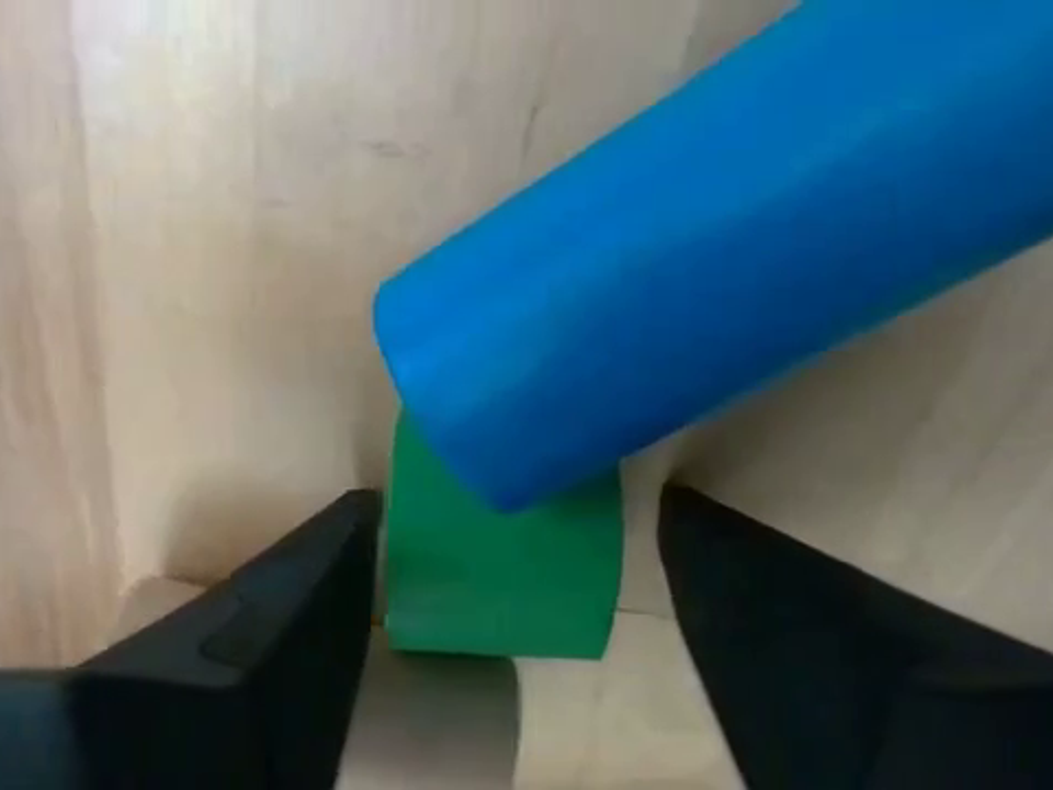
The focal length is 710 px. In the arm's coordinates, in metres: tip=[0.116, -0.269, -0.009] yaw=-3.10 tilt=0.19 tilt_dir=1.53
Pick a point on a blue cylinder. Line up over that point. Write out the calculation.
Blue cylinder: at (749, 242)
Where the gripper would land: (512, 525)
Gap right in the image ≈ 0.015 m
Gap up in the image ≈ 0.054 m
Image right, in the arm's axes = (cos(yaw), sin(yaw)) = (cos(-3.10), sin(-3.10)) = (-0.999, -0.042)
Image up, in the arm's axes = (-sin(yaw), cos(yaw)) = (0.042, -0.999)
Move = gap right × image right + gap up × image up = 0.015 × (-0.999, -0.042) + 0.054 × (0.042, -0.999) = (-0.013, -0.055) m
Goal = tip + move = (0.116, -0.269) + (-0.013, -0.055) = (0.103, -0.324) m
Length of the move = √((-0.013)² + (-0.055)²) = 0.057 m
Lined up already (within 0.02 m)? 0.057 ≥ 0.02, so no
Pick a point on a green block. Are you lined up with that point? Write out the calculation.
Green block: at (494, 582)
Where the gripper would land: (512, 525)
Gap right in the image ≈ -0.003 m
Gap up in the image ≈ 0.012 m (measured in the arm's xy plane; from this camera angle, the point appears below the landing spot)
Image right, in the arm's axes = (cos(yaw), sin(yaw)) = (cos(-3.10), sin(-3.10)) = (-0.999, -0.042)
Image up, in the arm's axes = (-sin(yaw), cos(yaw)) = (0.042, -0.999)
Move = gap right × image right + gap up × image up = -0.003 × (-0.999, -0.042) + 0.012 × (0.042, -0.999) = (0.004, -0.012) m
Goal = tip + move = (0.116, -0.269) + (0.004, -0.012) = (0.120, -0.281) m
Length of the move = √(0.004² + (-0.012)²) = 0.013 m
Lined up (within 0.02 m)? 0.013 < 0.02, so yes
